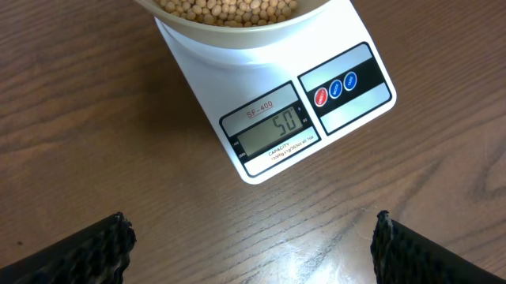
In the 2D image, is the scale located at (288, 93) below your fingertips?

No.

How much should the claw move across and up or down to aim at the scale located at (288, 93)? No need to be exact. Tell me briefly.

Slide 29mm to the right and 15mm up.

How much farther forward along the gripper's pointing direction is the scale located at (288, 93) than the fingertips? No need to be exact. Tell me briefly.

Roughly 138mm.

